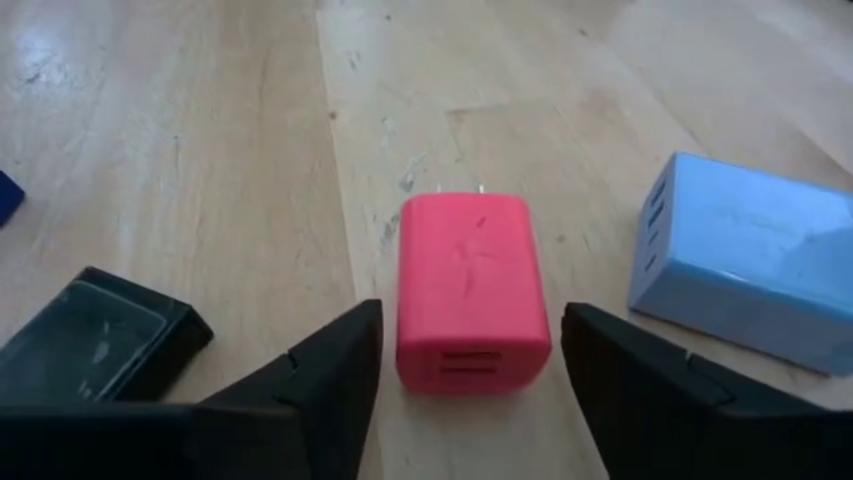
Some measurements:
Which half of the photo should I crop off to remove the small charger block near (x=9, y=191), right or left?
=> left
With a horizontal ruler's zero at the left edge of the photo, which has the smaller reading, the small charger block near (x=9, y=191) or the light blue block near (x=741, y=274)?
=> the small charger block
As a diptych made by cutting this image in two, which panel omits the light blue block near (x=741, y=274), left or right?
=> left
